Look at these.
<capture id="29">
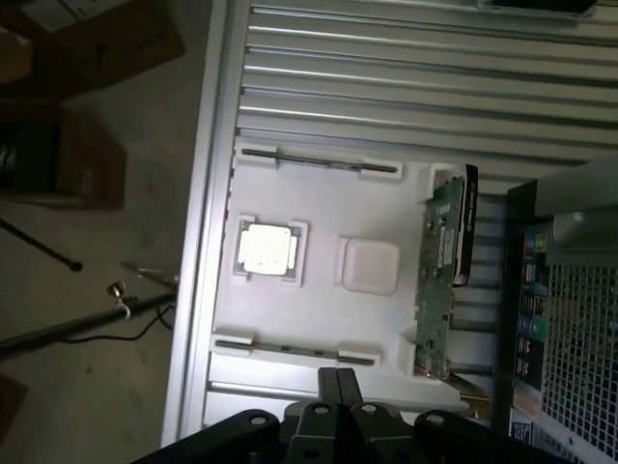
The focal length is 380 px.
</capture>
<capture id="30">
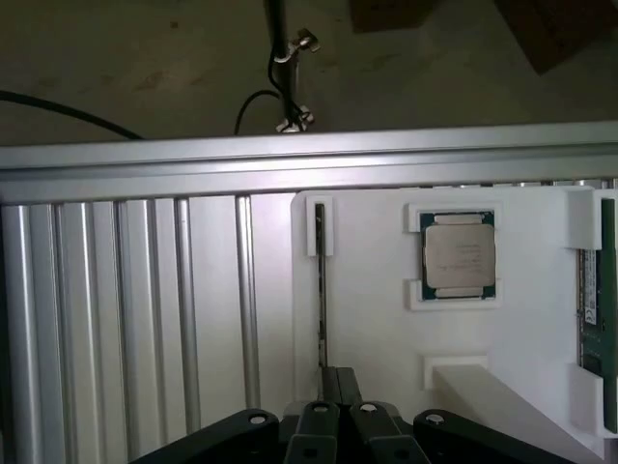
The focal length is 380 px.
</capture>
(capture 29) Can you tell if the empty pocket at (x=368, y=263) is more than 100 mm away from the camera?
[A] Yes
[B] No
[A] Yes
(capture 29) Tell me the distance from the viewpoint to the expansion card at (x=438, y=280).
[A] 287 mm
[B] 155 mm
[A] 287 mm
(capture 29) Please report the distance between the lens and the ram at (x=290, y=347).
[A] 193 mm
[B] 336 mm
[B] 336 mm
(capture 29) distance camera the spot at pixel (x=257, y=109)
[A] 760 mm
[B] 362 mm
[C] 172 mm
[B] 362 mm
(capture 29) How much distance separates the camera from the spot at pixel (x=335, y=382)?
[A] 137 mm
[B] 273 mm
[A] 137 mm
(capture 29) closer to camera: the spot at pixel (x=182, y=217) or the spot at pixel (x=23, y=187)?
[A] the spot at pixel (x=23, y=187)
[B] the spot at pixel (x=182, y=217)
[A] the spot at pixel (x=23, y=187)
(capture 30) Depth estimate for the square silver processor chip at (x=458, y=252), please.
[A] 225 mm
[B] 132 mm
[A] 225 mm
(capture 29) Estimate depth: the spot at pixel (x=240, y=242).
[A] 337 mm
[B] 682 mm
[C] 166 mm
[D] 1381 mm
[A] 337 mm
